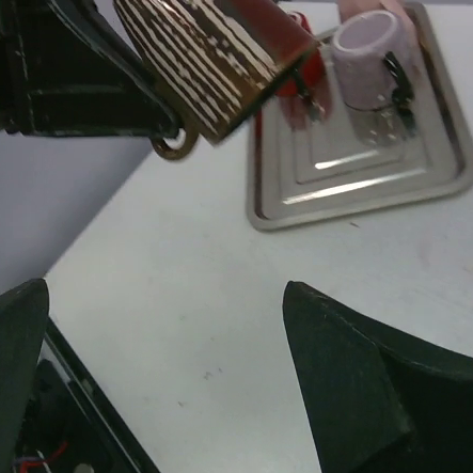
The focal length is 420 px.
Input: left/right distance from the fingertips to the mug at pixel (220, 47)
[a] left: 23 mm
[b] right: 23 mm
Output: [b]
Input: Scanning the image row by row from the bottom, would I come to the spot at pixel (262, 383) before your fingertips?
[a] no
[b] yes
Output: [b]
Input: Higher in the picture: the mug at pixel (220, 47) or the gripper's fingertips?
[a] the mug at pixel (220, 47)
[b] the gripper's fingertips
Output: [a]
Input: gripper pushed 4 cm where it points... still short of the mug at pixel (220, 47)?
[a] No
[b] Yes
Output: [b]
